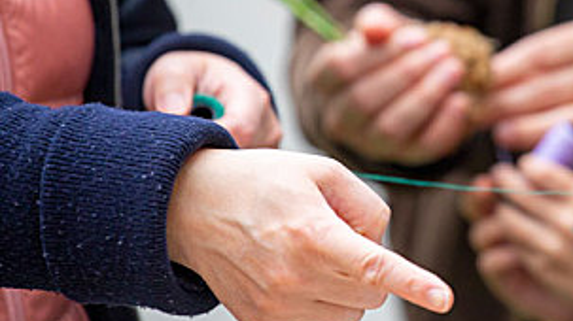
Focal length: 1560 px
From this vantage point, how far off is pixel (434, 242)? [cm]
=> 132.5 centimetres
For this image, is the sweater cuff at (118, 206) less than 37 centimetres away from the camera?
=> no
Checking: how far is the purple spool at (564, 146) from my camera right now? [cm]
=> 115.6 centimetres
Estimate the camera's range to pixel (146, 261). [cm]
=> 71.1 centimetres
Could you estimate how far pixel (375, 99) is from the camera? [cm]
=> 119.4 centimetres
